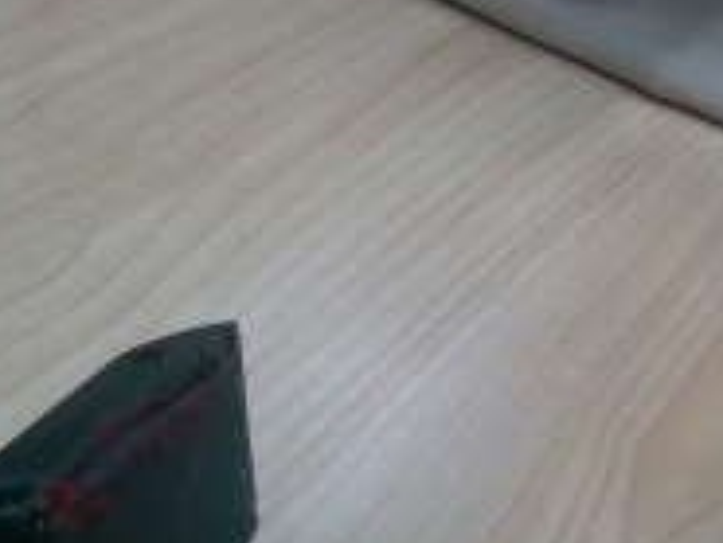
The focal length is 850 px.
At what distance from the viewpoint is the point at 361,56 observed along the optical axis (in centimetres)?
25.5

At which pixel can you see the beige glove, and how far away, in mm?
(638, 5), 274 mm

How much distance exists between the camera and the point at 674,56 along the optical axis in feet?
0.83

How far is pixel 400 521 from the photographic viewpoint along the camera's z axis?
147mm

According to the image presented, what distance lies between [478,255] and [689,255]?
0.05 meters

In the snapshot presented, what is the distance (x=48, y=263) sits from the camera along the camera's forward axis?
193mm

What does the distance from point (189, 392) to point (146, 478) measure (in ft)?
0.03

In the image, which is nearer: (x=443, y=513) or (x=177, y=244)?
(x=443, y=513)

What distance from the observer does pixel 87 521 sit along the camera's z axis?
0.07 metres

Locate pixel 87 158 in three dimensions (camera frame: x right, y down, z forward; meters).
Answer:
(-0.063, -0.026, 0.219)

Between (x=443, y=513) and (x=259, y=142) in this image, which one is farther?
(x=259, y=142)

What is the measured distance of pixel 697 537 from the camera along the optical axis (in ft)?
0.47

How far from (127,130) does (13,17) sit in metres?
0.06

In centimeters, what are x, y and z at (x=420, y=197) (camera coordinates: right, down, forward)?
(1.5, -1.8, 21.1)

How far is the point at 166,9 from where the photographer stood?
0.27m

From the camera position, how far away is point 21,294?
18.6 centimetres

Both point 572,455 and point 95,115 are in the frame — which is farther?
point 95,115

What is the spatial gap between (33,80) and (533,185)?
5.14 inches
